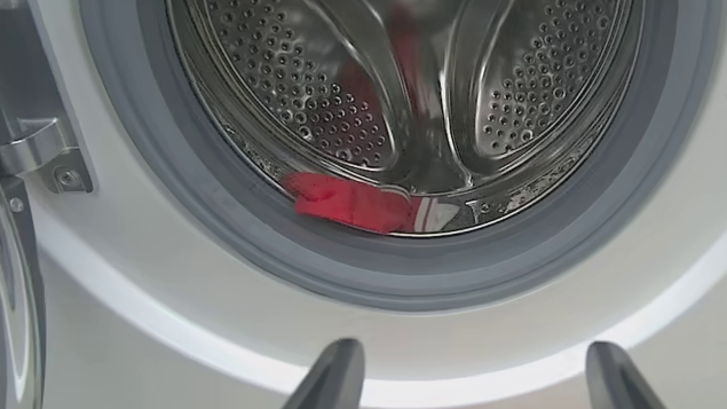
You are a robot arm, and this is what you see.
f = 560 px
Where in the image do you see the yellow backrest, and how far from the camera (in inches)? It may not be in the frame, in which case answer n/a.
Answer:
n/a
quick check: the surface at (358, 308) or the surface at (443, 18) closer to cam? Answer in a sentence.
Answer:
The surface at (358, 308) is closer.
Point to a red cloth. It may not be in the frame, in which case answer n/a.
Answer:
(348, 203)
